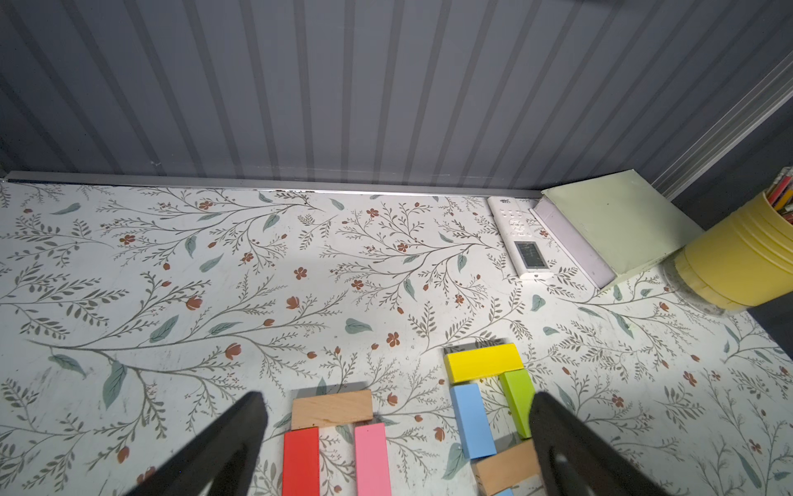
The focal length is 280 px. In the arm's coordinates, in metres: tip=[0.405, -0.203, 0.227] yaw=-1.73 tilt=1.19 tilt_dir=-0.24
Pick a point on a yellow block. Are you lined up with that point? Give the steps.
Yellow block: at (485, 362)
Where the gripper would land if lowered straight down: (350, 466)
Gap right in the picture: about 0.144 m
Gap up in the picture: about 0.090 m
Picture right, in the arm's axes = (cos(yaw), sin(yaw)) = (cos(-1.73), sin(-1.73)) = (-0.159, -0.987)
Picture up, in the arm's axes = (-sin(yaw), cos(yaw)) = (0.987, -0.159)
Move = gap right * picture right + gap up * picture up = 0.144 * (-0.159, -0.987) + 0.090 * (0.987, -0.159) = (0.066, -0.156) m
Target = tip + move = (0.405, -0.203) + (0.066, -0.156) = (0.471, -0.359) m
Distance to move = sqrt(0.066^2 + (-0.156)^2) = 0.169 m
Lined up (within 0.02 m)? 0.169 >= 0.02, so no
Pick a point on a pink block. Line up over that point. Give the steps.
Pink block: at (373, 478)
Where the gripper would land if lowered straight down: (350, 466)
Gap right in the picture: about 0.020 m
Gap up in the picture: about -0.008 m
Picture right, in the arm's axes = (cos(yaw), sin(yaw)) = (cos(-1.73), sin(-1.73)) = (-0.159, -0.987)
Picture up, in the arm's axes = (-sin(yaw), cos(yaw)) = (0.987, -0.159)
Move = gap right * picture right + gap up * picture up = 0.020 * (-0.159, -0.987) + (-0.008) * (0.987, -0.159) = (-0.011, -0.018) m
Target = tip + move = (0.405, -0.203) + (-0.011, -0.018) = (0.394, -0.221) m
Distance to move = sqrt((-0.011)^2 + (-0.018)^2) = 0.021 m
Lined up already (within 0.02 m)? 0.021 >= 0.02, so no
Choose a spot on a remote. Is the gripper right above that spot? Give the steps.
Remote: at (530, 264)
Where the gripper would land if lowered straight down: (350, 466)
Gap right in the picture: about 0.242 m
Gap up in the picture: about 0.229 m
Picture right, in the arm's axes = (cos(yaw), sin(yaw)) = (cos(-1.73), sin(-1.73)) = (-0.159, -0.987)
Picture up, in the arm's axes = (-sin(yaw), cos(yaw)) = (0.987, -0.159)
Move = gap right * picture right + gap up * picture up = 0.242 * (-0.159, -0.987) + 0.229 * (0.987, -0.159) = (0.188, -0.275) m
Target = tip + move = (0.405, -0.203) + (0.188, -0.275) = (0.593, -0.478) m
Distance to move = sqrt(0.188^2 + (-0.275)^2) = 0.333 m
Lined up (within 0.02 m)? 0.333 >= 0.02, so no
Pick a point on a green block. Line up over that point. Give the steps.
Green block: at (516, 381)
Where the gripper would land if lowered straight down: (350, 466)
Gap right in the picture: about 0.177 m
Gap up in the picture: about 0.073 m
Picture right, in the arm's axes = (cos(yaw), sin(yaw)) = (cos(-1.73), sin(-1.73)) = (-0.159, -0.987)
Picture up, in the arm's axes = (-sin(yaw), cos(yaw)) = (0.987, -0.159)
Move = gap right * picture right + gap up * picture up = 0.177 * (-0.159, -0.987) + 0.073 * (0.987, -0.159) = (0.044, -0.186) m
Target = tip + move = (0.405, -0.203) + (0.044, -0.186) = (0.449, -0.389) m
Distance to move = sqrt(0.044^2 + (-0.186)^2) = 0.191 m
Lined up already (within 0.02 m)? 0.191 >= 0.02, so no
